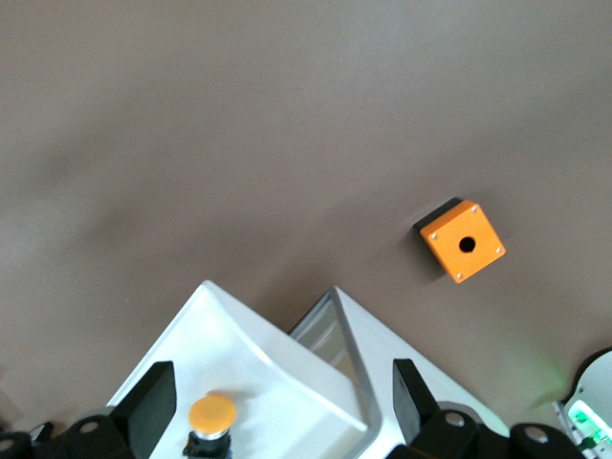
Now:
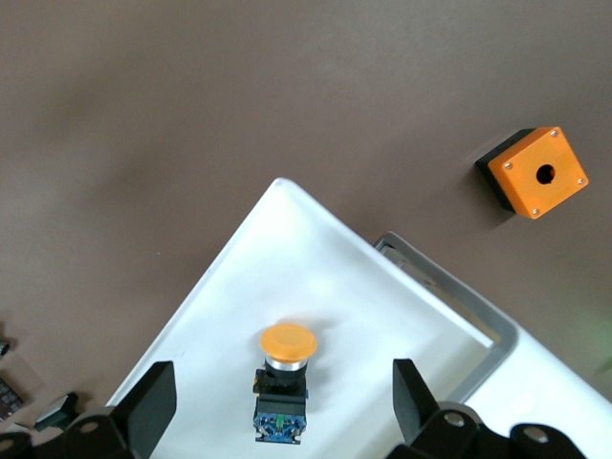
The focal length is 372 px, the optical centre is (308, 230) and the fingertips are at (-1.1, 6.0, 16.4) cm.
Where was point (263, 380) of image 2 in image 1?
[191, 445]
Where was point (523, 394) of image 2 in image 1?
out of view
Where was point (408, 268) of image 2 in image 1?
[337, 331]
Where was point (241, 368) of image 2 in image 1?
[177, 430]
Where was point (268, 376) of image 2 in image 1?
[194, 443]
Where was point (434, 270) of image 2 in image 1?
[351, 341]
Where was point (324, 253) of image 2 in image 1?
[244, 342]
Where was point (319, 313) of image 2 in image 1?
[243, 386]
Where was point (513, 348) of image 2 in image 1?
[378, 434]
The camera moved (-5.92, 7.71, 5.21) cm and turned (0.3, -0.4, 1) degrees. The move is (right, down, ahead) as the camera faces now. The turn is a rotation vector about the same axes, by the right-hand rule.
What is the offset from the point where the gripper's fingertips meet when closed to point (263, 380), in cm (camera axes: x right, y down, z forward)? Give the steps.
In image 1: (191, 445)
Lens distortion: small
Corrected for the turn = (191, 445) rotated by (-0.3, 0.4, -1) degrees = (197, 449)
Parallax in y = 449 − 380 = 69 px
Pixels from centre = 449 − 230 = 219 px
Depth = (focal length × move down − pixels from centre × move ahead) ÷ parallax = (372 × 7.71 − 219 × 5.21) ÷ 69 = (2868.12 − 1140.99) ÷ 69 = 1727.13 ÷ 69 = 25.0 cm
Right of the camera = (x − centre x) × depth ÷ focal length = (263 − 308) × 25.0 ÷ 372 = -3.0 cm
Down from the camera = (y − centre y) × depth ÷ focal length = (380 − 230) × 25.0 ÷ 372 = 10.1 cm
From the fingertips = (right, down, depth) − fingertips = (-3.0, 10.1, 25.0) − (-1.1, 6.0, 16.4) = (-1.9, 4.1, 8.6) cm
Between the fingers? no
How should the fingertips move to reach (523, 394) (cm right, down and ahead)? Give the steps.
In image 1: out of view, so can't triangulate
Depth by eye ≈ 20.7 cm
Right of the camera ≈ 12.2 cm
Down from the camera ≈ 9.2 cm
From the fingertips = (right, down, depth) − fingertips = (12.2, 9.2, 20.7) − (-1.1, 6.0, 16.4) = (13.3, 3.2, 4.3) cm
Between the fingers? no
